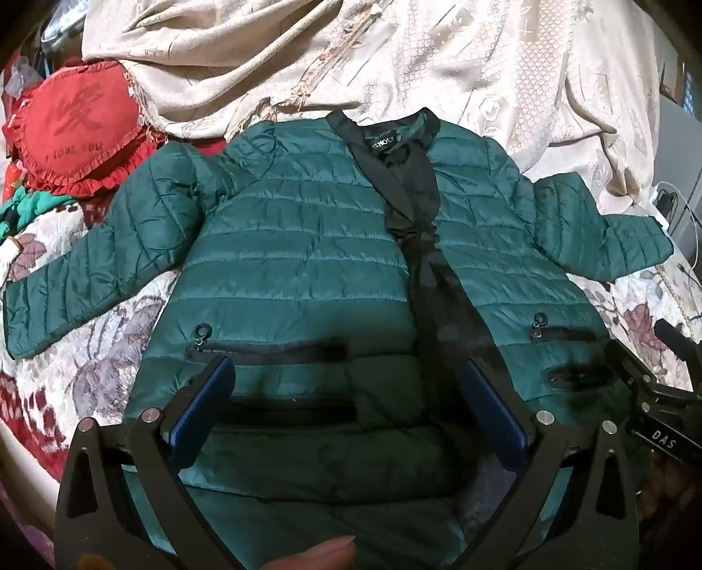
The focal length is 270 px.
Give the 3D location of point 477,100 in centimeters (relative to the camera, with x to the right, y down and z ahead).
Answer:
(23.3, -33.6, 35.7)

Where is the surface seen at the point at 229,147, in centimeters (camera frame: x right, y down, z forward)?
(-16.5, -19.6, 31.6)

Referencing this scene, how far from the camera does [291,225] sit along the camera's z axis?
26.3cm

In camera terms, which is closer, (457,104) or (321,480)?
(321,480)

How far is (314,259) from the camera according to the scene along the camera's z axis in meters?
0.239

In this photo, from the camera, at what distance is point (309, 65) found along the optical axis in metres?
0.336

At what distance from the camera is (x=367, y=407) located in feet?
0.527

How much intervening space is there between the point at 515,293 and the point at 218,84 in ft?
1.732

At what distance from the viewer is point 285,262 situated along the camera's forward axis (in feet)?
0.754

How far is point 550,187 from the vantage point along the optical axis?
316 mm

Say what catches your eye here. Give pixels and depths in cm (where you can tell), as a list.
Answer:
- beige patterned blanket (395, 57): 33.2 cm
- dark green quilted puffer jacket (307, 263): 23.5 cm
- red heart cushion (79, 132)

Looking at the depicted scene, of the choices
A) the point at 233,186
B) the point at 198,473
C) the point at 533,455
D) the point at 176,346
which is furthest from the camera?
the point at 233,186

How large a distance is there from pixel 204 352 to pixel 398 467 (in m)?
0.149

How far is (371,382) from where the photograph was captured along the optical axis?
0.172 meters

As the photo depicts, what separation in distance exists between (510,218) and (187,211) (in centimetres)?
39.9

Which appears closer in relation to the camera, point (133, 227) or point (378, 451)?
point (378, 451)

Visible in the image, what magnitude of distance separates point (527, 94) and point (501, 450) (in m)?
0.554

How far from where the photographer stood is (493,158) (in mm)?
339
